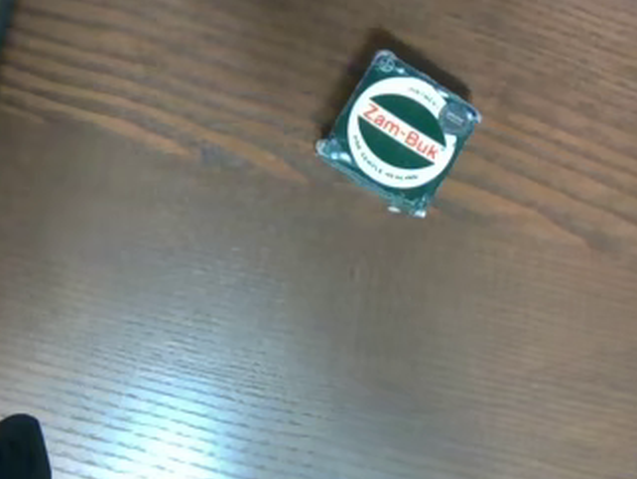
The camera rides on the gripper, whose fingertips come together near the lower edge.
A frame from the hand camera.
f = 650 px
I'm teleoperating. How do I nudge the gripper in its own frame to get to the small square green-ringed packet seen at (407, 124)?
1.1 inches right / 0.9 inches down / 9.6 inches forward

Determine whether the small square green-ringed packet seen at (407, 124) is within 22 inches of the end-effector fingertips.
Yes

